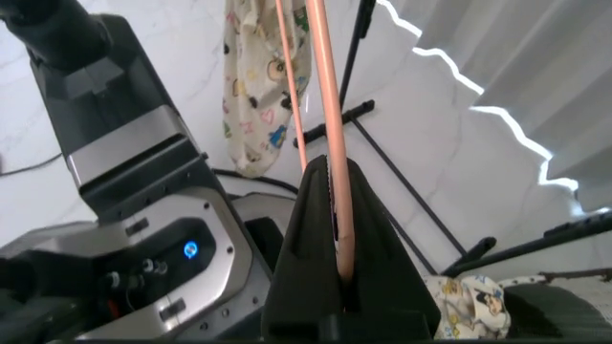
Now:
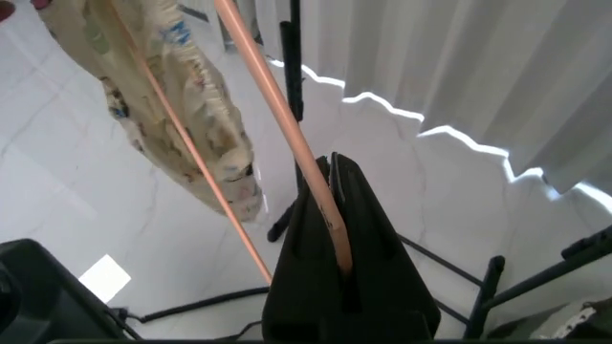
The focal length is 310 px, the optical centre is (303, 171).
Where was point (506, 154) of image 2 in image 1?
[548, 157]
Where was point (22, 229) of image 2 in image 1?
hidden
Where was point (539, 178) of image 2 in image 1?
[571, 191]
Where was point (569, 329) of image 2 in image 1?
[515, 282]
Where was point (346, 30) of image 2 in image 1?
out of view
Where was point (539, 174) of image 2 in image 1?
[572, 187]
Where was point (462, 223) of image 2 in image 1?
[473, 199]
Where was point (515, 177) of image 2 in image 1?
[546, 180]
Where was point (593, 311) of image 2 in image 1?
[543, 278]
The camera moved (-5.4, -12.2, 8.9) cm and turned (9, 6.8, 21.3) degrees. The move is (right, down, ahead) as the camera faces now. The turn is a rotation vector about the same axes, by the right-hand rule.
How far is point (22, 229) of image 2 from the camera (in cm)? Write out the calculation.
Same point in image 1: hidden, so can't triangulate
Estimated depth ≈ 117.5 cm
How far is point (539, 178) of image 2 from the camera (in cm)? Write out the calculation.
Same point in image 1: (571, 191)
Lens distortion: small
Without the rotation = (571, 191) rotated by (-9, -6.8, -21.3) degrees = (511, 151)
Disparity in x = 511 - 539 = -28 px
Pixels from centre = 511 - 303 = 208 px
Depth = (focal length · move right - pixels from centre · move ahead) / disparity = (310 · (-5.4) - 208 · 8.9) / (-28) = (-1674 - 1851.2) / (-28) = -3525.2 / (-28) = 125.9 cm
